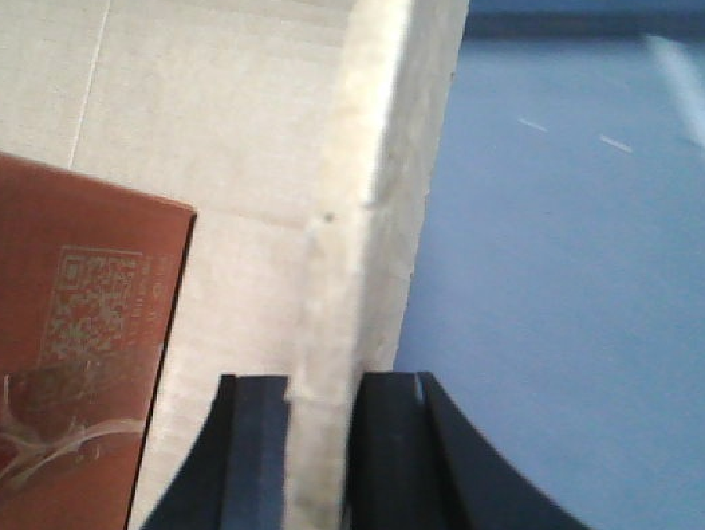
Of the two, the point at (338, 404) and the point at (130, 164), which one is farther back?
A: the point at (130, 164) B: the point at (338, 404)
A

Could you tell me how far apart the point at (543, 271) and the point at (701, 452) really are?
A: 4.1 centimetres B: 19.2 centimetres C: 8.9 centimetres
B

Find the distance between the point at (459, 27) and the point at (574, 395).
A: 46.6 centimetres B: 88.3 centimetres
A

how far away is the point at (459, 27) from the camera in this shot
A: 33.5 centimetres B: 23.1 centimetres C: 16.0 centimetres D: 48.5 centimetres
C

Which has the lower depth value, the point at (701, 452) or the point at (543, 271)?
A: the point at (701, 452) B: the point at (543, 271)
A

